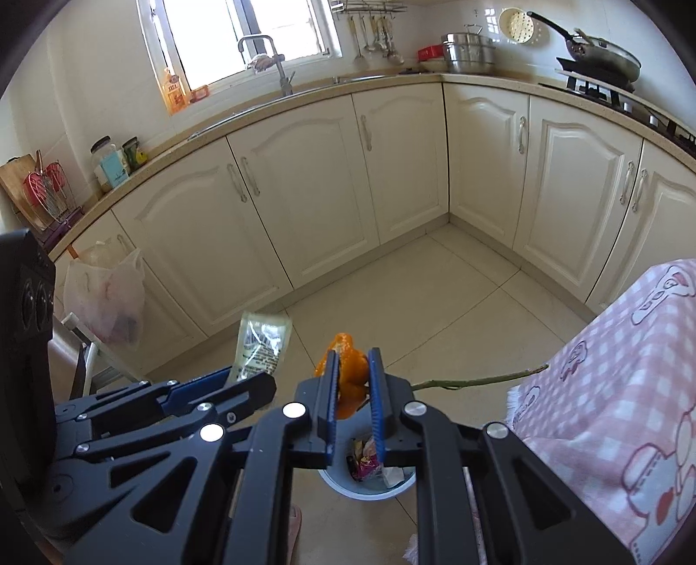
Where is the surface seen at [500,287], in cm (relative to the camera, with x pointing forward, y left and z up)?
(98.1, -61.4, 1.5)

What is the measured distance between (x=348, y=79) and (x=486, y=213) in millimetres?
968

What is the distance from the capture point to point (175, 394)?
11.3 cm

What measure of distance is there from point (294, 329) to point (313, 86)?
1171 mm

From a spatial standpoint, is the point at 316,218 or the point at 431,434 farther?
the point at 316,218

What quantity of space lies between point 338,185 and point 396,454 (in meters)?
0.943

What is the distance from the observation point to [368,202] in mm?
1014

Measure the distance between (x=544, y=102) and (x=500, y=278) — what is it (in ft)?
2.411

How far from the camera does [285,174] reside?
0.789 meters

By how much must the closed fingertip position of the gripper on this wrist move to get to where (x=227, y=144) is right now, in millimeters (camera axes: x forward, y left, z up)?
(507, 358, 462)

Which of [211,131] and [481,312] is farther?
[481,312]

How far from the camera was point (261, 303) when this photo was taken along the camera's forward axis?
1.053 m

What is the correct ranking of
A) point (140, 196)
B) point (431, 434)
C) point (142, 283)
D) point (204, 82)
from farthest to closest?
point (204, 82) > point (142, 283) > point (140, 196) > point (431, 434)

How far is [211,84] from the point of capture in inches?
34.80

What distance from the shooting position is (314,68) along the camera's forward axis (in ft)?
3.335

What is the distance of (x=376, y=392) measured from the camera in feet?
0.290

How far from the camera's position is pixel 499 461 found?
0.052 m

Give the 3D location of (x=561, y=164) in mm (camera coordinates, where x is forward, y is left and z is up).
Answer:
(587, -673, 404)

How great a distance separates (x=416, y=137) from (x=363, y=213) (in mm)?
387

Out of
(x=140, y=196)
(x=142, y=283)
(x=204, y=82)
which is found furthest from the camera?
(x=204, y=82)

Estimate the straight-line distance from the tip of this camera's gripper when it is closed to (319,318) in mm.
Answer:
949

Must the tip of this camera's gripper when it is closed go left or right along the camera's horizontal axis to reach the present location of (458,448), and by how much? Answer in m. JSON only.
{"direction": "right", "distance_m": 0.028}

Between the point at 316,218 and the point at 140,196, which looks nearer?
the point at 140,196

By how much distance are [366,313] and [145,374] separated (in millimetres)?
1057

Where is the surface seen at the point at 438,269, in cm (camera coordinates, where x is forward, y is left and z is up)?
(112.0, -38.1, 9.5)

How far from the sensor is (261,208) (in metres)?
0.822

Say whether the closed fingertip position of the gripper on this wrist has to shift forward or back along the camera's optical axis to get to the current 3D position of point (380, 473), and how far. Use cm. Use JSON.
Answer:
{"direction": "forward", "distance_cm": 46.8}
